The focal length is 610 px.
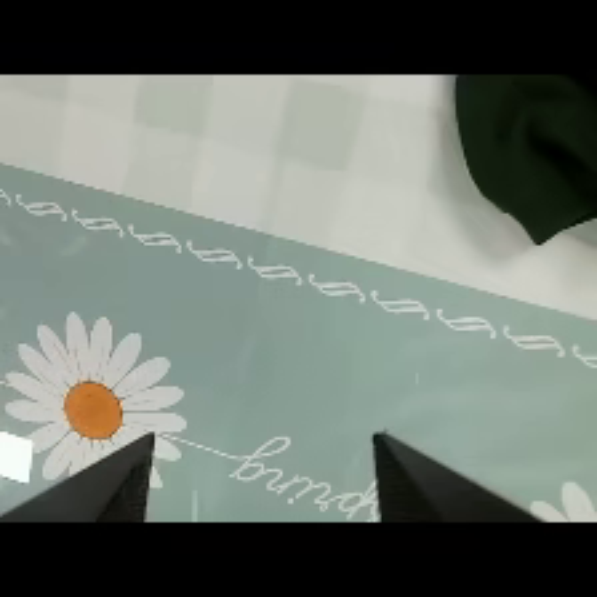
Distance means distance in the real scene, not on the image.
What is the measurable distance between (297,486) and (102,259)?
17.9 centimetres

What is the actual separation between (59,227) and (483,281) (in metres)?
0.240

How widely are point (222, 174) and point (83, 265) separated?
0.100 meters

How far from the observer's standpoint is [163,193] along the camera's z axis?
34.1 centimetres

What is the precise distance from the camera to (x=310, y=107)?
31.6 cm

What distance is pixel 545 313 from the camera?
1.039 ft

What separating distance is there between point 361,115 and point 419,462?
203 millimetres

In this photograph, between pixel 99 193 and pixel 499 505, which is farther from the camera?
pixel 99 193

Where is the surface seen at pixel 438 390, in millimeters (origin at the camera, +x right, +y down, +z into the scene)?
(99, 33, 338)

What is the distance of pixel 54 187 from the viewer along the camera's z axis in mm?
353

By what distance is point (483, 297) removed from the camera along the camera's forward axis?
32.1 cm

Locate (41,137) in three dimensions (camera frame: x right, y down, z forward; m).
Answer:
(-0.124, -0.110, 0.347)

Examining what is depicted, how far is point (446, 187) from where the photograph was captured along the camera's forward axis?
31.1 cm

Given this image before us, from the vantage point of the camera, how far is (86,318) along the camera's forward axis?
1.214 ft

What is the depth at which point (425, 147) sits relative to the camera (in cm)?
30.8

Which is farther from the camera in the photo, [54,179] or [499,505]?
[54,179]

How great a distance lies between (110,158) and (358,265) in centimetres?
15.0

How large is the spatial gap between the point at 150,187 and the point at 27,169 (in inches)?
2.95

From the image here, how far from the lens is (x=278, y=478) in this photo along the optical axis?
0.372 meters

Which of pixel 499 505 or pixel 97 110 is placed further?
pixel 97 110

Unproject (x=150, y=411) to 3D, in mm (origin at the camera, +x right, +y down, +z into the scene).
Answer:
(-67, 50, 378)
